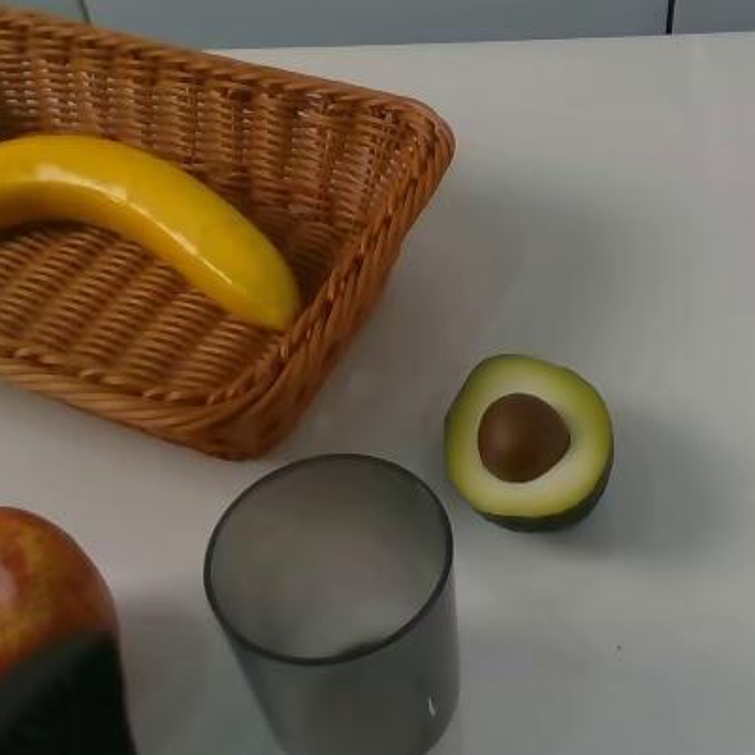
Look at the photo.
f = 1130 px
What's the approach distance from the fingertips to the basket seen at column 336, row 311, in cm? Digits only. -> 30.8
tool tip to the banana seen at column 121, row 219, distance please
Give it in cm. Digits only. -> 43.1
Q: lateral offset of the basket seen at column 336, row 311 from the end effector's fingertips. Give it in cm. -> left by 7.7
